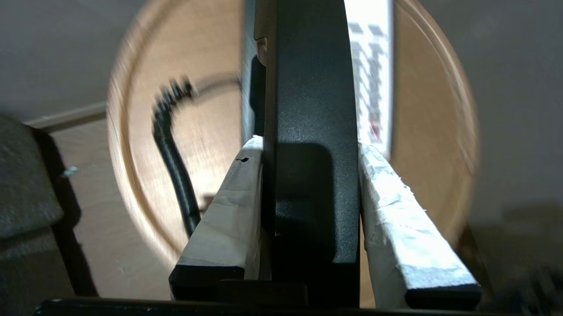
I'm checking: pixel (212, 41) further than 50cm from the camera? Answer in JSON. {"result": false}
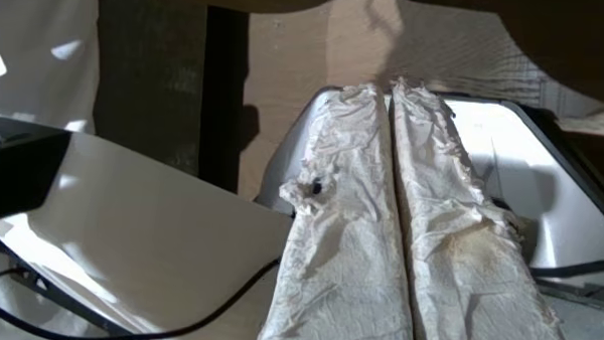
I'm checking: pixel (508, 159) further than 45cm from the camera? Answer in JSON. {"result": true}
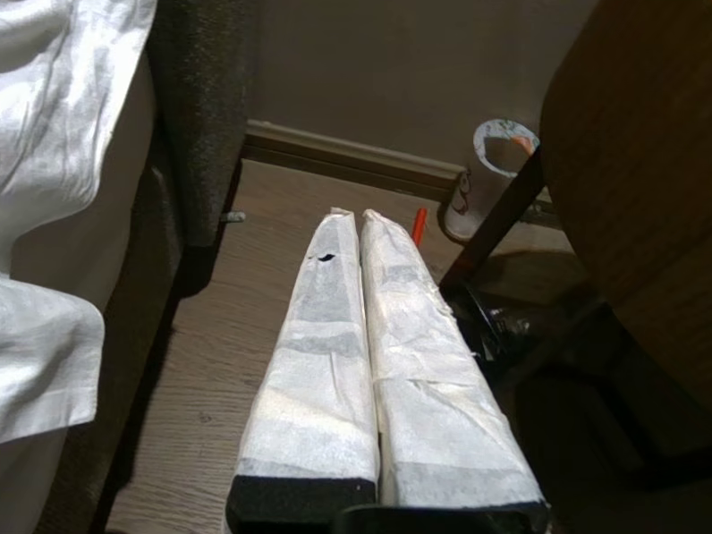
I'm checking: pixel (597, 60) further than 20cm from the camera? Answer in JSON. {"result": true}
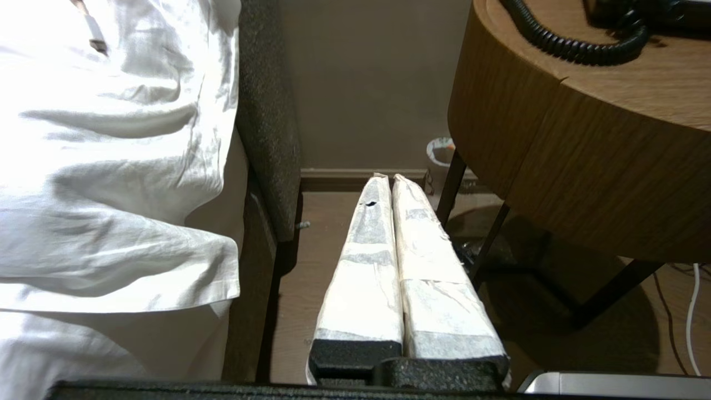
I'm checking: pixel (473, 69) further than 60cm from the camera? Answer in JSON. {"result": false}
